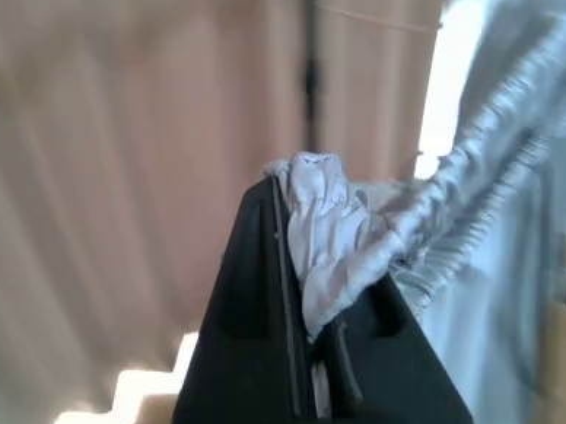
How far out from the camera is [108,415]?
1.128 metres

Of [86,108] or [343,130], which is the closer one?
[86,108]

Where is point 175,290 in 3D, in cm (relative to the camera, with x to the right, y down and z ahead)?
(-25.6, 18.5, 113.6)

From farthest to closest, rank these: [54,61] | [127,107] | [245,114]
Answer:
1. [245,114]
2. [127,107]
3. [54,61]

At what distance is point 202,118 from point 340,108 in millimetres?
427

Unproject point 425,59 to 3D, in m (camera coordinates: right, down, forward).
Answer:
(0.392, -0.426, 1.347)

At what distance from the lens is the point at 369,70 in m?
1.233

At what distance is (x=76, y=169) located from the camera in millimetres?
830

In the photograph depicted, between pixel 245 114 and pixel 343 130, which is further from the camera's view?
pixel 343 130

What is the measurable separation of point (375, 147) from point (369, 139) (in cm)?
4.9

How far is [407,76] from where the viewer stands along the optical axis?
133.9 cm

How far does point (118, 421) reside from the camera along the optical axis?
3.706 ft

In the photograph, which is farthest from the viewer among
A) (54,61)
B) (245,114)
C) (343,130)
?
(343,130)

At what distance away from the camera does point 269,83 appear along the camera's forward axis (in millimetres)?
1046

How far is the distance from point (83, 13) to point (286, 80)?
47.8cm

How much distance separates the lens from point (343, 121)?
1.263 metres

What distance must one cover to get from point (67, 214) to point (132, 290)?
235 mm

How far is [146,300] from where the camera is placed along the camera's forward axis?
3.462 ft

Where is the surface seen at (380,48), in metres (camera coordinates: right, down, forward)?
(0.242, -0.412, 1.217)

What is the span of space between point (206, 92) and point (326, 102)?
1.222 ft

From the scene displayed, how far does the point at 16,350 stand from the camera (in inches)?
36.16

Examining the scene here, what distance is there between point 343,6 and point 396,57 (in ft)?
0.839

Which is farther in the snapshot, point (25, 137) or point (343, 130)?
point (343, 130)
